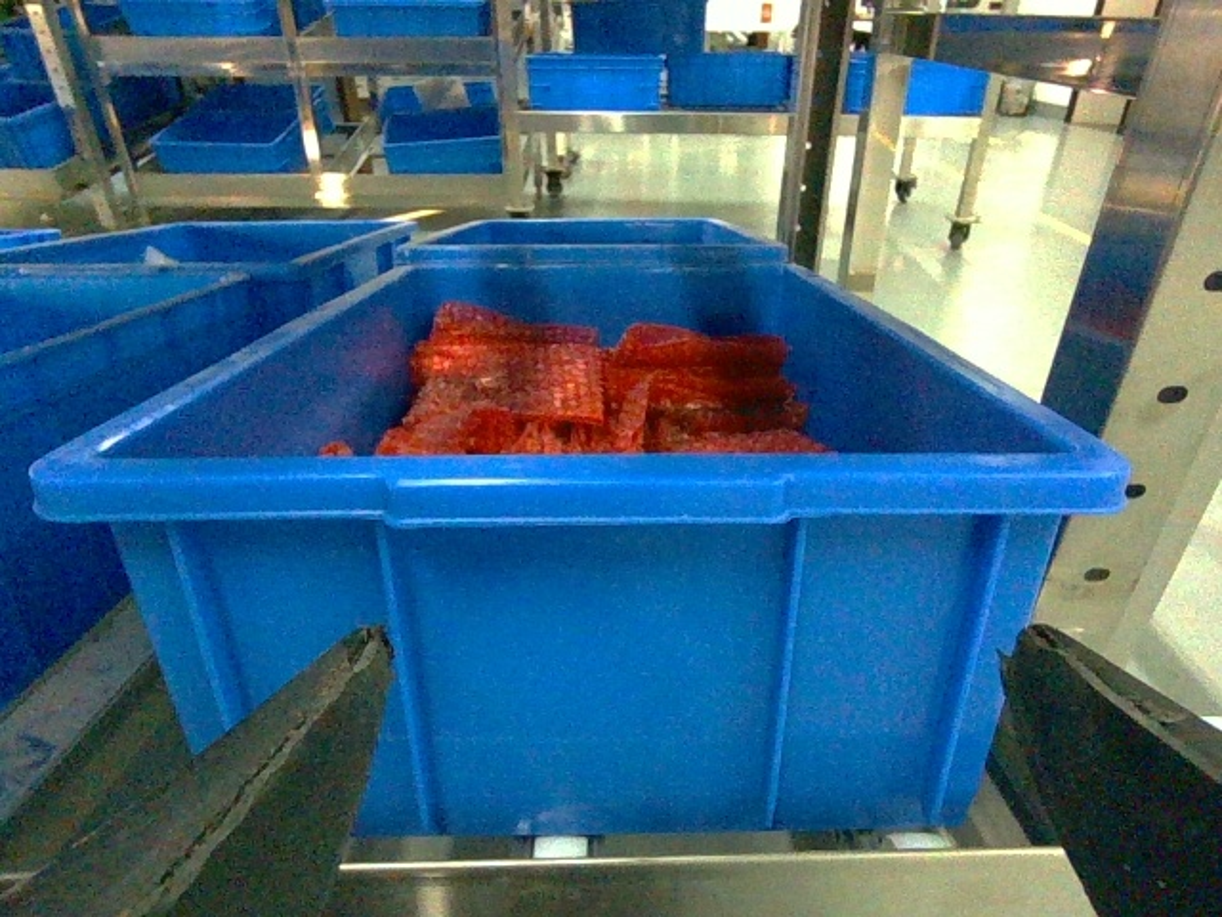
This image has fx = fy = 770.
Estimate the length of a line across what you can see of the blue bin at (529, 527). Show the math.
True span ≈ 30.9 cm
Endpoints: (116, 533), (1061, 521)
Span in pixels = √((1061 - 116)² + (533 - 521)²) = 945 px
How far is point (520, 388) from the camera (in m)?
0.557
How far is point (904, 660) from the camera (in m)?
0.275
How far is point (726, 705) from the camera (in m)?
0.280
